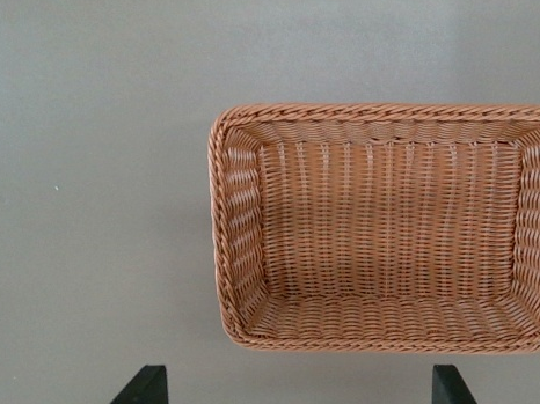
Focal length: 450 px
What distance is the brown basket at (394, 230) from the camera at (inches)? 19.0
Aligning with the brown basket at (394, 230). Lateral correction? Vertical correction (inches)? right: 3.1; up: 0.3
